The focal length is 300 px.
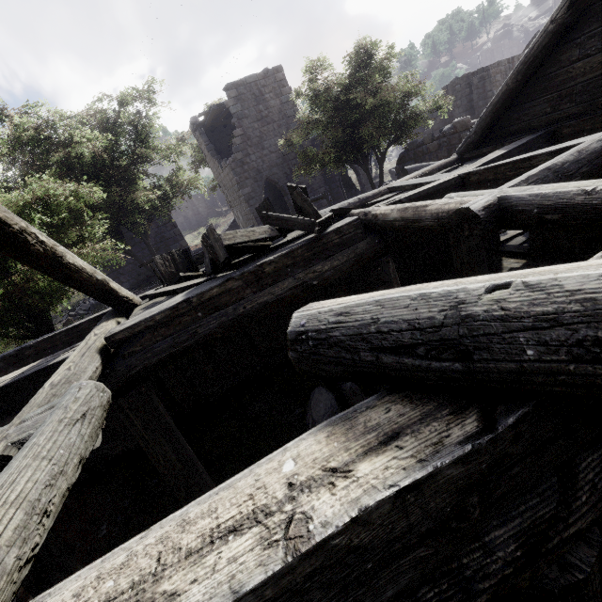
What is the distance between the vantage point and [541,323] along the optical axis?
912 mm

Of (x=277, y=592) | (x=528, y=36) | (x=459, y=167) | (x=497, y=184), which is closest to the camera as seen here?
(x=277, y=592)

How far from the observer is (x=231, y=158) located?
63.4 ft

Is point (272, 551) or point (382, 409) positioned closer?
point (272, 551)

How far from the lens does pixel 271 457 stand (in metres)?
1.19

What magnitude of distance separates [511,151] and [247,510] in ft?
24.3

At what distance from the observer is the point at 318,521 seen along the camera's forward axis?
916mm

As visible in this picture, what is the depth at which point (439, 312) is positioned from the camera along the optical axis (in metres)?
1.12

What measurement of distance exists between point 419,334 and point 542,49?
7.71 meters

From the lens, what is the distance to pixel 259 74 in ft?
62.3

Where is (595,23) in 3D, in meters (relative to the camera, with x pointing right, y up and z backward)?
(4.93, 4.63, -5.04)

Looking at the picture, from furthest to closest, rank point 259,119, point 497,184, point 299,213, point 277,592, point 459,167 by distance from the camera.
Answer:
point 259,119 > point 459,167 > point 299,213 > point 497,184 > point 277,592

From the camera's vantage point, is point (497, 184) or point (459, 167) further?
point (459, 167)

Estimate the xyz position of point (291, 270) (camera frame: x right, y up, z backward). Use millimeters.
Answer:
(-160, 495, -4875)

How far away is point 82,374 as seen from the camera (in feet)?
11.5

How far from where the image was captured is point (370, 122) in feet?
44.1

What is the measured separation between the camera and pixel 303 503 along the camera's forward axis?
38.6 inches

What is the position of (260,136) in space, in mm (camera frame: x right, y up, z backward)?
(-2683, 10761, -19734)

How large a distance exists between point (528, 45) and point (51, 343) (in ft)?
101

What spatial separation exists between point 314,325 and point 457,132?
46.6 feet

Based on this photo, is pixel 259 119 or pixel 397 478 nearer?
pixel 397 478

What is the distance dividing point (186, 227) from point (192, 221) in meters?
1.46

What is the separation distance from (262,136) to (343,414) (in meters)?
21.9
